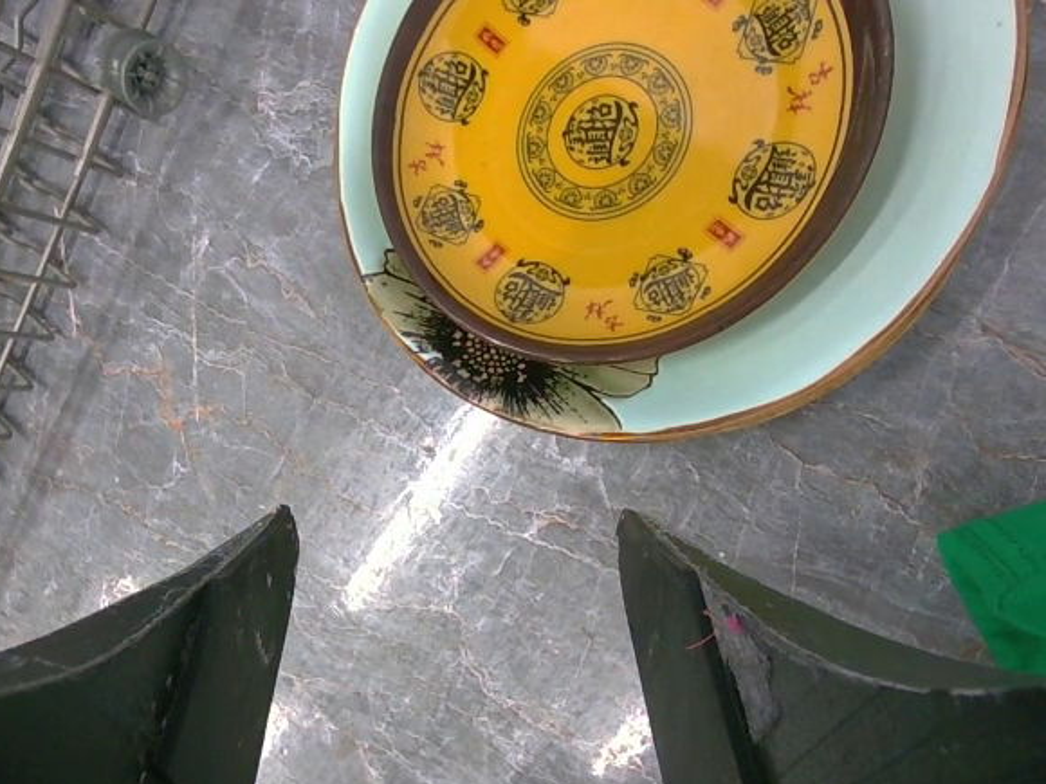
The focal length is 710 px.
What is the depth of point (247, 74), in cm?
30.4
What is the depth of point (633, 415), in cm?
20.7
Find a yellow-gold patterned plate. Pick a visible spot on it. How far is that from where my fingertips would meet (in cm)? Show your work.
Where the fingertips would meet: at (456, 532), depth ≈ 14.9 cm
Yellow-gold patterned plate: at (606, 175), depth ≈ 21.9 cm
Forward = object depth − fingertip depth = 21.9 − 14.9 = 7.0 cm
Right of the fingertips ≈ 4.6 cm
Down from the fingertips ≈ -10.1 cm
Distance = √(forward² + right² + down²) = √(7.0² + 4.6² + (-10.1)²) = 13.1 cm
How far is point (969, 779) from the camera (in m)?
0.052
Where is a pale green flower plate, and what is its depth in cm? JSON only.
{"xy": [884, 265], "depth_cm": 18.3}
